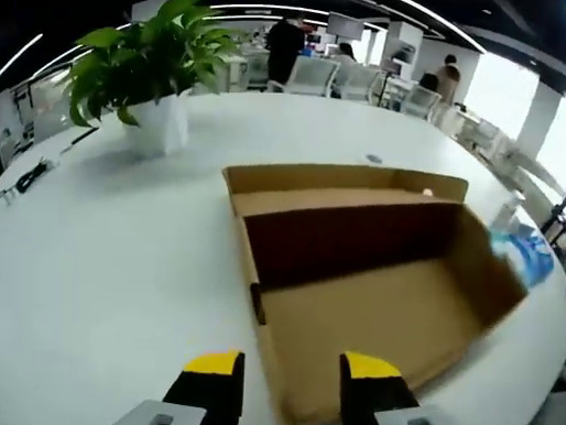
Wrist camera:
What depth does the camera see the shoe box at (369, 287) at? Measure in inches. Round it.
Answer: 9 inches
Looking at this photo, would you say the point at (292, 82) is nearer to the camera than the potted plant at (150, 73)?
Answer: Nope
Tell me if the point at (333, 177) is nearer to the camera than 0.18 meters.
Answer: Nope
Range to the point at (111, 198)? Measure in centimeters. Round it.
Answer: 32 centimeters
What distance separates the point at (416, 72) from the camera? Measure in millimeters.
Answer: 4254 millimeters
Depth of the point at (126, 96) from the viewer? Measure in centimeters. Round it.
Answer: 30 centimeters
